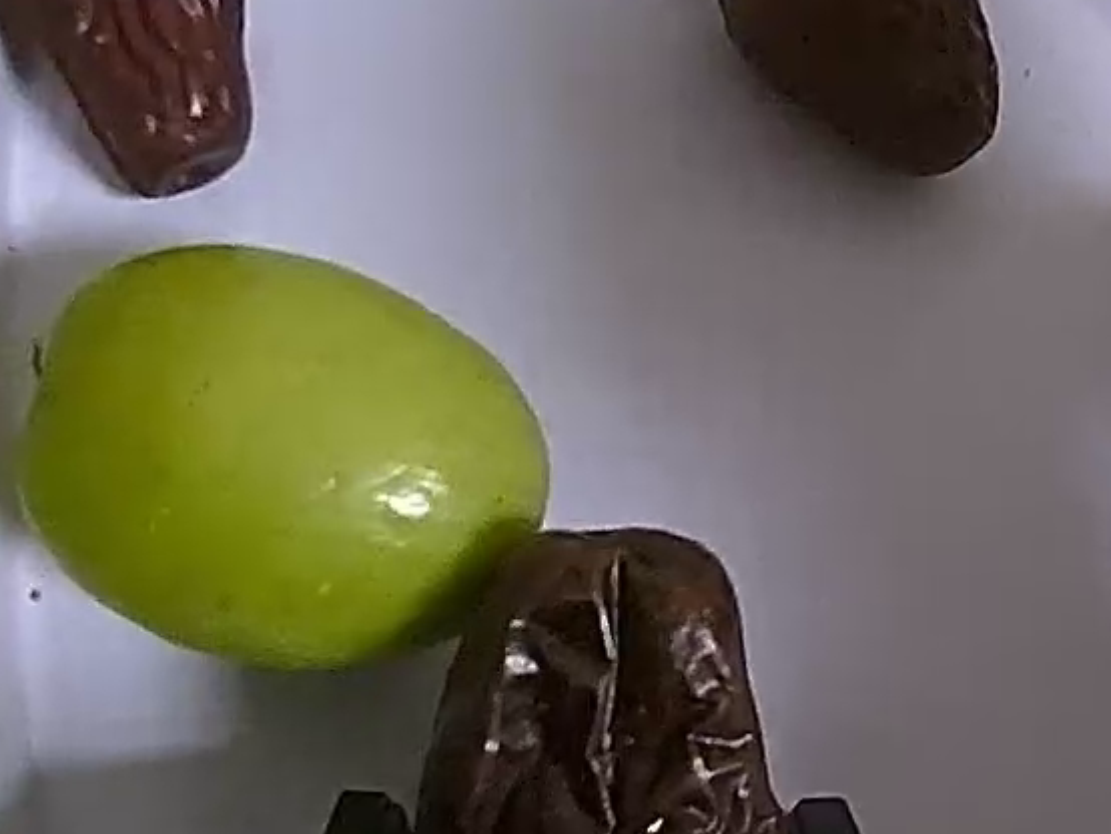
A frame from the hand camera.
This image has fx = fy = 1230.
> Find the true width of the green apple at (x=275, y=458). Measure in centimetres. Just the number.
5.0
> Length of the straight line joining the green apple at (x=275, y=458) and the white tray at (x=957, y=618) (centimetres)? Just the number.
9.3
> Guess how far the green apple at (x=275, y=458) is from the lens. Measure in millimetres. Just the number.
104
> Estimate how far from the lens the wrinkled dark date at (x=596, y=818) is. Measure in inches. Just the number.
4.0
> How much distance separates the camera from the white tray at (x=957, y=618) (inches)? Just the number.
6.1
